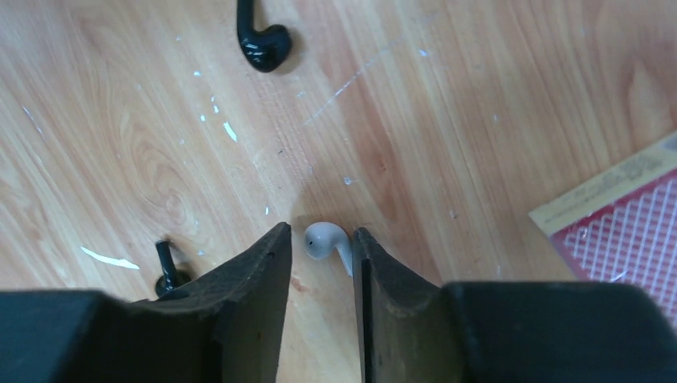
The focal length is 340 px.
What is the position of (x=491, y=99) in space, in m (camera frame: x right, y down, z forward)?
(0.056, -0.033, 0.123)

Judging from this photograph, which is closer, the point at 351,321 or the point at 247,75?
the point at 247,75

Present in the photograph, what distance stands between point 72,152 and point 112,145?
0.081 ft

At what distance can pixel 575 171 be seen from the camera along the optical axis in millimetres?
126

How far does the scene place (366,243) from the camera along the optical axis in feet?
0.39

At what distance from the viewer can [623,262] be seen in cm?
11.3

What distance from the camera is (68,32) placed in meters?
0.14

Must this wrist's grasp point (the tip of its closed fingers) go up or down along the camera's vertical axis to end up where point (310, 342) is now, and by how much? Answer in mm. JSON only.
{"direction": "down", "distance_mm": 62}

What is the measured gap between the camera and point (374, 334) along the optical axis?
87mm

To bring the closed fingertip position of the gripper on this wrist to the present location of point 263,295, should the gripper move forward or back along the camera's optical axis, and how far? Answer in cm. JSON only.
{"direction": "back", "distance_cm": 4.9}

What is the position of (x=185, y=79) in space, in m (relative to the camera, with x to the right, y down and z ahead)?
(-0.062, -0.046, 0.141)

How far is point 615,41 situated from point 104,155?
0.21 m

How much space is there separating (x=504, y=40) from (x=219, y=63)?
106 millimetres

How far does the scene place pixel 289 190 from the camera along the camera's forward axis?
0.492 ft

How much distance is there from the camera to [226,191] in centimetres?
15.6

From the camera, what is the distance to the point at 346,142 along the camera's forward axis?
0.14 metres

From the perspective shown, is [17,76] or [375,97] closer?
[375,97]

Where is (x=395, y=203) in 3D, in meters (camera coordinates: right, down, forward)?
(0.025, 0.006, 0.143)

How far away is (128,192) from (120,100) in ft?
0.15

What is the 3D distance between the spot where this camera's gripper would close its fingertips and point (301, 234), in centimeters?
1.2

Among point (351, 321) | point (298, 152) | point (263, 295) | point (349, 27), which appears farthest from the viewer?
point (351, 321)

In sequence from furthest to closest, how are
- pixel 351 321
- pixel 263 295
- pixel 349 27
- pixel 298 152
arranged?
pixel 351 321 > pixel 298 152 > pixel 349 27 > pixel 263 295

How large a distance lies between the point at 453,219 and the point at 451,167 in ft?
0.07

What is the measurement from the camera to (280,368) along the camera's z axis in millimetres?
189

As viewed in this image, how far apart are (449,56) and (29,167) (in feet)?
0.68

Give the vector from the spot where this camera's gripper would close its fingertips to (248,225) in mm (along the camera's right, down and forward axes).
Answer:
(-34, -1, 11)

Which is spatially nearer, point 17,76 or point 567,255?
point 567,255
